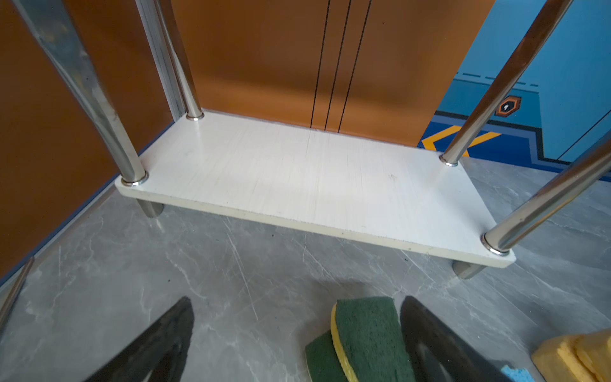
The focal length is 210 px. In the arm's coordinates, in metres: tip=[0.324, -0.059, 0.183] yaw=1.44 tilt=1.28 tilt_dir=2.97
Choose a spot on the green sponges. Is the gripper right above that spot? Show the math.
Green sponges: pixel (363, 333)
Spot straight below the gripper: (274, 377)
Error right in the picture ≈ 0.080 m
Error up in the picture ≈ 0.024 m
Picture right, in the arm's axes = (cos(yaw), sin(yaw)) = (cos(1.44), sin(1.44)) = (0.130, 0.991)
Picture up, in the arm's axes = (-sin(yaw), cos(yaw)) = (-0.991, 0.130)
Move = error right · picture right + error up · picture up = 0.080 · (0.130, 0.991) + 0.024 · (-0.991, 0.130) = (-0.013, 0.082) m
New position = tip + move = (0.324, -0.059) + (-0.013, 0.082) = (0.311, 0.023) m
Distance to move = √((-0.013)² + 0.082²) = 0.083 m
Lined up (within 0.02 m)? 0.083 ≥ 0.02, so no
